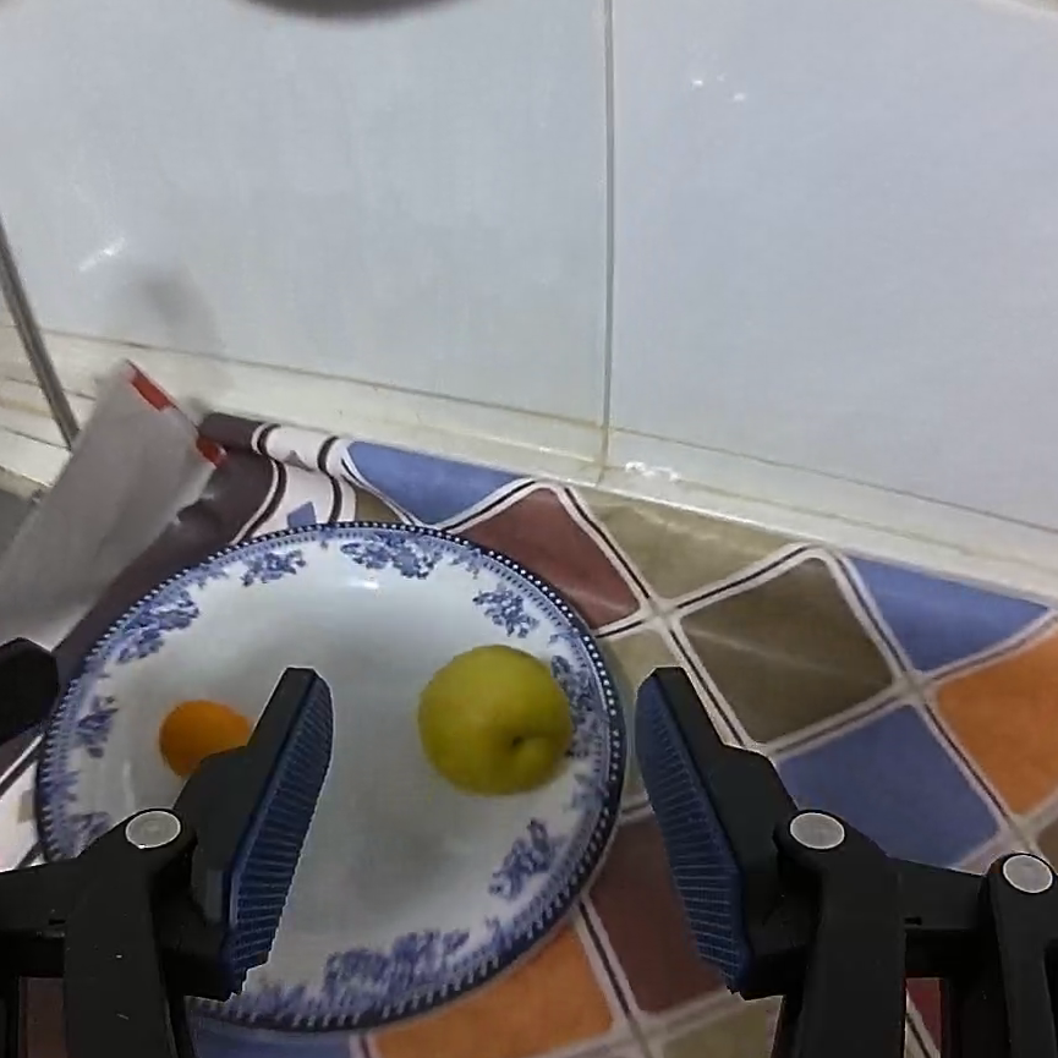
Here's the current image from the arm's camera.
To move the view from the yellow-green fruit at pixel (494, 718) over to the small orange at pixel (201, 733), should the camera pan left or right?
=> left
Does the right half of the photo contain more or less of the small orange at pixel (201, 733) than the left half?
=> less
